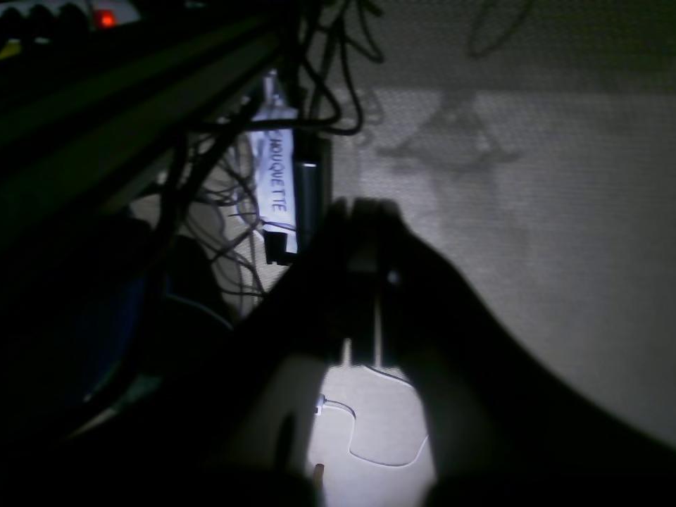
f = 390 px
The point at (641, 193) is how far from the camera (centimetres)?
roughly 54.2 centimetres

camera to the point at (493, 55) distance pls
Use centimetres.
roughly 49.1 centimetres

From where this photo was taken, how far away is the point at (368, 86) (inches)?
roughly 21.0 inches

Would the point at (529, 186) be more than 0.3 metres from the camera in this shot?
yes

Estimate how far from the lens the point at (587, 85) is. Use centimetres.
roughly 48.8 centimetres

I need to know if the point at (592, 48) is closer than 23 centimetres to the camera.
no

